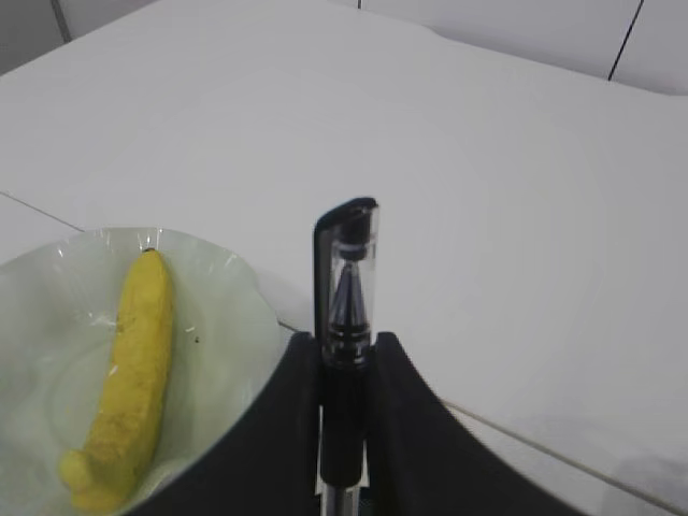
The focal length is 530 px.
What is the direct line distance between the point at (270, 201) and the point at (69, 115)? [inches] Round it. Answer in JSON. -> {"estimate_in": 11}
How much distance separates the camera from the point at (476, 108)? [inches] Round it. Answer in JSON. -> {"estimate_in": 27}
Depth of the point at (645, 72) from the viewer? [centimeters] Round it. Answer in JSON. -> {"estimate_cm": 76}
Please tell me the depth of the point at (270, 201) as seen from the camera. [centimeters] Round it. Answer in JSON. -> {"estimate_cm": 53}
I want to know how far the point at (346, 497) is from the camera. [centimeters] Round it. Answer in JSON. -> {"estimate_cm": 13}
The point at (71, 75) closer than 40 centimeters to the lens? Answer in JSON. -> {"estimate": false}
